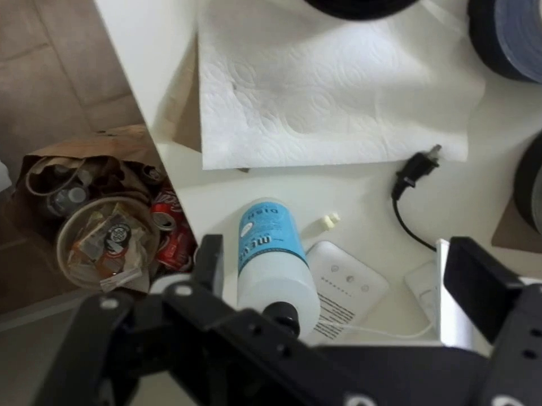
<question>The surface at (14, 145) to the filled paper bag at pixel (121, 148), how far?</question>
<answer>Somewhere around 53.2 cm.</answer>
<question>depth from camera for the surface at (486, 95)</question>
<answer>It's roughly 43.6 cm from the lens.</answer>
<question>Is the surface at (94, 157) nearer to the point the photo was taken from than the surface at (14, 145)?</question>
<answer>Yes</answer>
